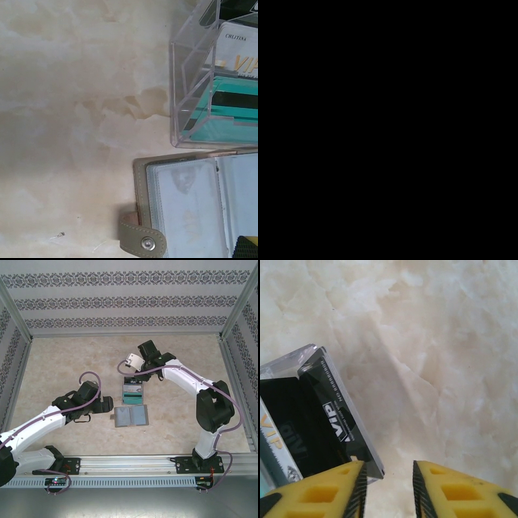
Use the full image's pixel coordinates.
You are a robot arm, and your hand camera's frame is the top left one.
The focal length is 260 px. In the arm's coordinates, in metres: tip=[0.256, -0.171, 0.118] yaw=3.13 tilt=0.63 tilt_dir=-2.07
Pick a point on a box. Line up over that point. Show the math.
Box: at (189, 78)
Where the gripper would land: (61, 210)
Gap right in the picture: about 0.096 m
Gap up in the picture: about 0.105 m
Picture right, in the arm's axes = (cos(yaw), sin(yaw)) = (cos(3.13), sin(3.13)) = (-1.000, 0.012)
Picture up, in the arm's axes = (-sin(yaw), cos(yaw)) = (-0.012, -1.000)
Move = gap right * picture right + gap up * picture up = 0.096 * (-1.000, 0.012) + 0.105 * (-0.012, -1.000) = (-0.097, -0.104) m
Target = tip + move = (0.256, -0.171) + (-0.097, -0.104) = (0.159, -0.275) m
Distance to move = sqrt((-0.097)^2 + (-0.104)^2) = 0.142 m
Lined up already (within 0.02 m)? 0.142 >= 0.02, so no
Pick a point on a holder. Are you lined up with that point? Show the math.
Holder: at (215, 216)
Where the gripper would land: (61, 210)
Gap right in the picture: about 0.131 m
Gap up in the picture: about -0.008 m
Picture right, in the arm's axes = (cos(yaw), sin(yaw)) = (cos(3.13), sin(3.13)) = (-1.000, 0.012)
Picture up, in the arm's axes = (-sin(yaw), cos(yaw)) = (-0.012, -1.000)
Move = gap right * picture right + gap up * picture up = 0.131 * (-1.000, 0.012) + (-0.008) * (-0.012, -1.000) = (-0.131, 0.010) m
Target = tip + move = (0.256, -0.171) + (-0.131, 0.010) = (0.125, -0.161) m
Distance to move = sqrt((-0.131)^2 + 0.010^2) = 0.131 m
Lined up (within 0.02 m)? 0.131 >= 0.02, so no
